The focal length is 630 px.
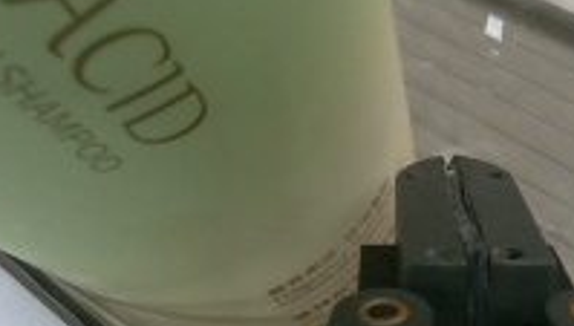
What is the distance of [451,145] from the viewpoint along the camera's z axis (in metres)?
0.181

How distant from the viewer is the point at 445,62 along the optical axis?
194mm

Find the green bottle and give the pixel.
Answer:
[73, 44]

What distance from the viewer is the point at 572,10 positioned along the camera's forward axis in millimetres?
188

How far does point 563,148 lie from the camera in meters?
0.171

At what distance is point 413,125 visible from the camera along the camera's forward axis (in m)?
0.188

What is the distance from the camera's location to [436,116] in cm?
18.6

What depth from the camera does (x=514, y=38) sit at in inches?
7.51

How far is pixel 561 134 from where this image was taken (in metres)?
0.173
